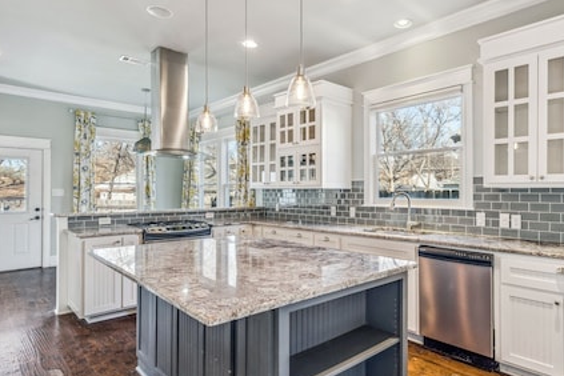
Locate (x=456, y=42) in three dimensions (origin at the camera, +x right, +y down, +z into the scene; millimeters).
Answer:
(1599, -1328, 3319)

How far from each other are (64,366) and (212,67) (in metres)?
3.67

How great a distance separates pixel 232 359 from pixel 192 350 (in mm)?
435

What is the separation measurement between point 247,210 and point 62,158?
354cm

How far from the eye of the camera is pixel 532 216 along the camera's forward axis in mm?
2758

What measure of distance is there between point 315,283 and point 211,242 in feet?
4.85

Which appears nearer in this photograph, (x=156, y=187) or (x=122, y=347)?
(x=122, y=347)

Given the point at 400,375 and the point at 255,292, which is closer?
the point at 255,292

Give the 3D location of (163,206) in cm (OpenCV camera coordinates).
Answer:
(-233, 38, 802)

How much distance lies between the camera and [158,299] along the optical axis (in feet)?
7.85

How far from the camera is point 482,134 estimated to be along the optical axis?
3.11 metres

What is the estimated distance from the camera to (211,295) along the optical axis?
1.47 meters

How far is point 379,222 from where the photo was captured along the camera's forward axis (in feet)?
13.1

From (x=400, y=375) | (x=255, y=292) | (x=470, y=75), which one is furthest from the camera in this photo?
(x=470, y=75)

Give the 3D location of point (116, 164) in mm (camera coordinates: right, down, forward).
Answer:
(-3071, -428, 7685)

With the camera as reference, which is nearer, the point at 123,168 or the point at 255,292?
the point at 255,292

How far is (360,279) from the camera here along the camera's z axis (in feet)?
5.40

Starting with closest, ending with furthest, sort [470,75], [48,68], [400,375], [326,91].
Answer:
[400,375] → [470,75] → [326,91] → [48,68]

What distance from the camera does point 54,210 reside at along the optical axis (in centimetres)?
689

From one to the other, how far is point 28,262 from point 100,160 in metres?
2.05

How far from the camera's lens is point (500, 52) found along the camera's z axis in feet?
8.84

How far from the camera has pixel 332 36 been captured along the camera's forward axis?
3.91 m

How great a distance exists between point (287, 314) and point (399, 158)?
9.42 feet
